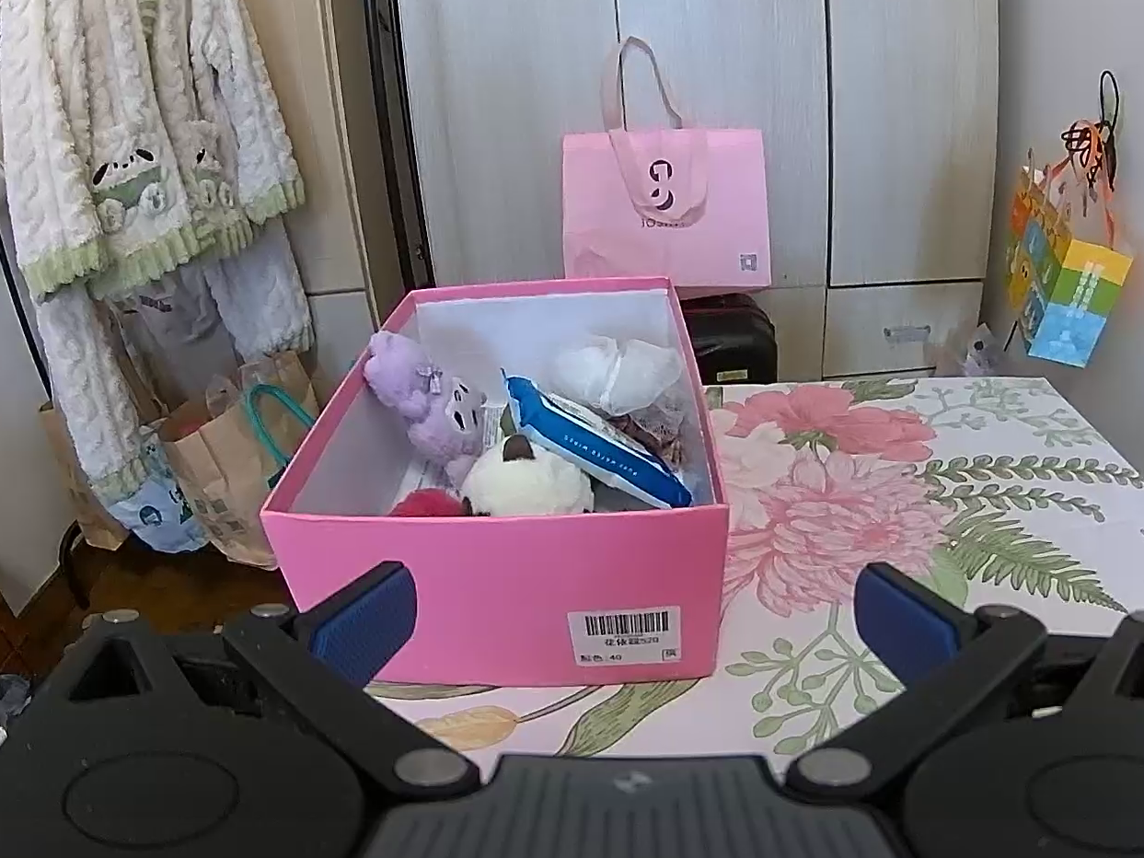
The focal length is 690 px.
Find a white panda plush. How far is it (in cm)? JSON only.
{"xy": [515, 477], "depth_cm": 36.8}
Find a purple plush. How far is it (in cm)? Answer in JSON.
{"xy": [438, 407], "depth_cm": 42.8}
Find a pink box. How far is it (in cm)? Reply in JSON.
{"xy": [500, 585], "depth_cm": 28.1}
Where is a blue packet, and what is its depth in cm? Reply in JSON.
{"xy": [556, 423], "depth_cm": 38.3}
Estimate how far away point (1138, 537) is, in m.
0.370
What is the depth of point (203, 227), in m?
0.900
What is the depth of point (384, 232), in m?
1.303
